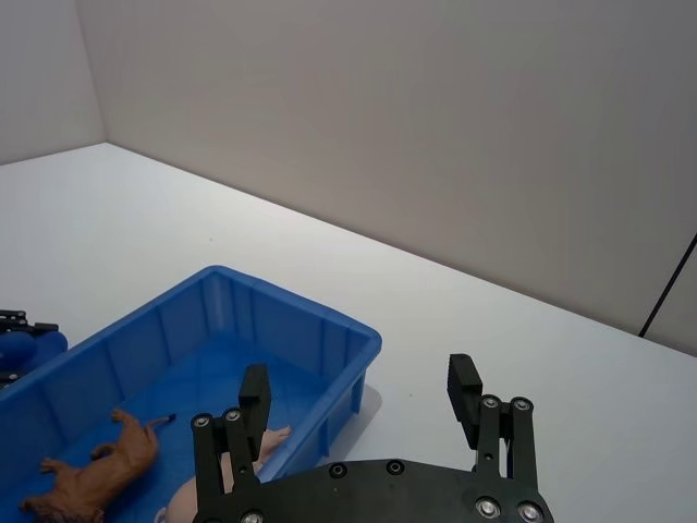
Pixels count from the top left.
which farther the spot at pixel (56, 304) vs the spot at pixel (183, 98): the spot at pixel (183, 98)
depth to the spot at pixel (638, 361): 0.423 m
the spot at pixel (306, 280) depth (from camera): 0.509 m
